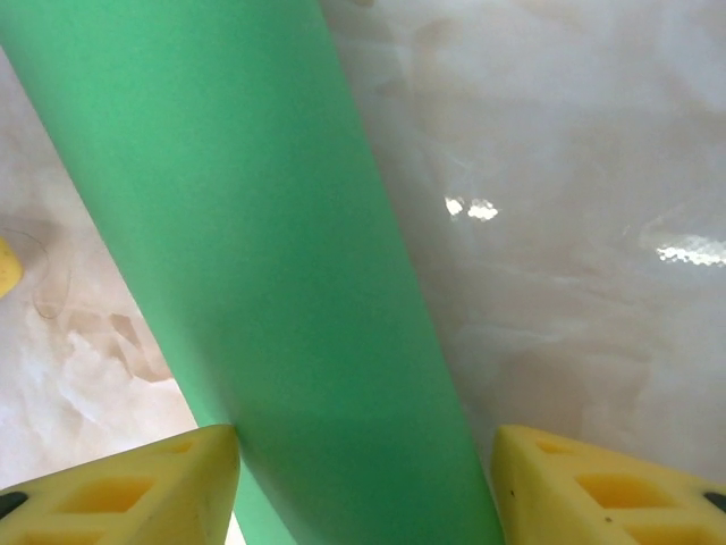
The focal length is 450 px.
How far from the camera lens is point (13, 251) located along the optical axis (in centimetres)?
14.7

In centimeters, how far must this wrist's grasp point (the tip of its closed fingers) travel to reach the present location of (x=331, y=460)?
1.4

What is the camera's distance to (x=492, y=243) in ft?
0.307

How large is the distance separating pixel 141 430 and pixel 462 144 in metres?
0.132

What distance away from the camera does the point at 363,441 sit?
0.263ft

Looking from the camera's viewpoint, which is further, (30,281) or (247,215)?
(30,281)

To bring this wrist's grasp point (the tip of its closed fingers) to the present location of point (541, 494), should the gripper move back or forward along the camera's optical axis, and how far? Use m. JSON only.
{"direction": "back", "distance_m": 0.025}

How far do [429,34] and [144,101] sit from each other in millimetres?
56

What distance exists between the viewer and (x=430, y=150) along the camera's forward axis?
0.094 meters

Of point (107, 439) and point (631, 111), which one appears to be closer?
point (631, 111)

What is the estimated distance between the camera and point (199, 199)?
0.075 meters

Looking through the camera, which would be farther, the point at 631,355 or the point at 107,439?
the point at 107,439

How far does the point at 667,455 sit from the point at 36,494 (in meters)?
0.112

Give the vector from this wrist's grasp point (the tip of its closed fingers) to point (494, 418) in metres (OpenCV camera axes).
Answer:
(0.029, -0.003, 0.007)

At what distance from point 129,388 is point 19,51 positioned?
99 millimetres

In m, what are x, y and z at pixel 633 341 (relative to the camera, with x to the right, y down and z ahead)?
(0.053, 0.013, 0.088)

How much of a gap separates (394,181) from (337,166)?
24 millimetres

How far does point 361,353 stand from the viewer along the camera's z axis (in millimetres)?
79

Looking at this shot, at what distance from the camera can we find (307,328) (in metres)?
0.077

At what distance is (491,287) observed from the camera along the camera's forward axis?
0.095 m

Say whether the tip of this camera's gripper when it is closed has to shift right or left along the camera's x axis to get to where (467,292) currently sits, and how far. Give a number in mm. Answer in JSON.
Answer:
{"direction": "right", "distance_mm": 22}

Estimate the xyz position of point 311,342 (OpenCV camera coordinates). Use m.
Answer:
(-0.009, 0.011, 0.077)

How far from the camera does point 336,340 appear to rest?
0.078 m

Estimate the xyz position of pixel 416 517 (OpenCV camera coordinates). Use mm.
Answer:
(10, 45, 83)

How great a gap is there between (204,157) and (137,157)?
0.044ft
